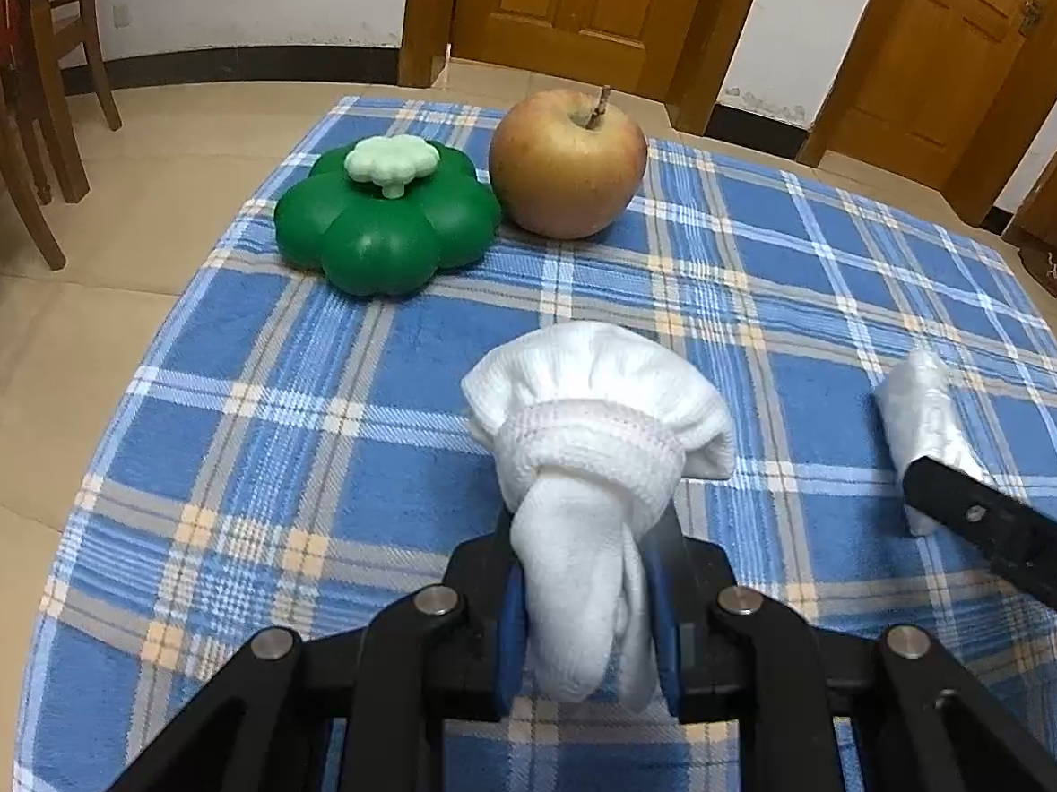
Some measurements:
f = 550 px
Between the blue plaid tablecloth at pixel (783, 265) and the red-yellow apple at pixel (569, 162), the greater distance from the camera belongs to the blue plaid tablecloth.
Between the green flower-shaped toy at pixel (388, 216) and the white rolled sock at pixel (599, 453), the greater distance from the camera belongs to the green flower-shaped toy.
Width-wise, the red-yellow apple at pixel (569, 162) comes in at 68 mm.
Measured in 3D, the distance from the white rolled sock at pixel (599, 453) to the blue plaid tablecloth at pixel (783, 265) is 217 mm.
